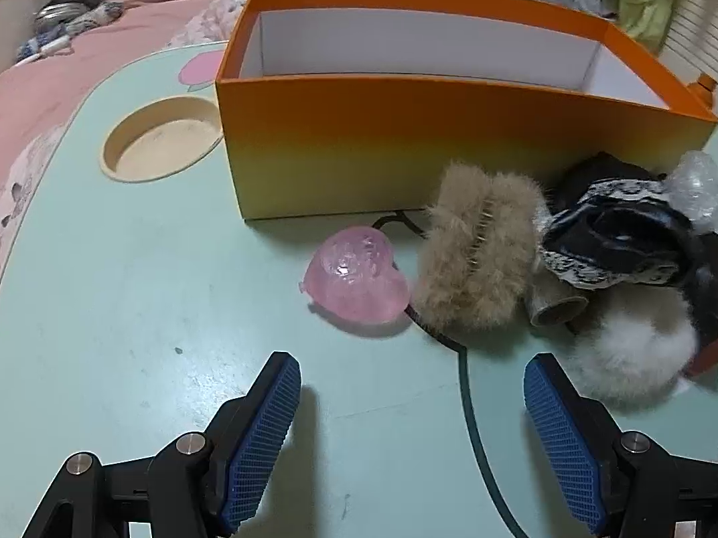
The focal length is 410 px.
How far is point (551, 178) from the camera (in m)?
0.184
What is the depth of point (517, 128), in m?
0.156
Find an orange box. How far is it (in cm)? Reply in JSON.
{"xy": [353, 89], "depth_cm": 12.9}
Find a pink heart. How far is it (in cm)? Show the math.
Pixel: (353, 279)
Edge pixels: (319, 247), (406, 306)
Size in the image = sqrt((406 - 319)**2 + (306 - 247)**2) = 105 px
Physical size ~ 3.9 cm
Distance = focal length * physical size / size in the image = 410 * 3.9 / 105 = 15.2 cm
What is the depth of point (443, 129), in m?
0.150
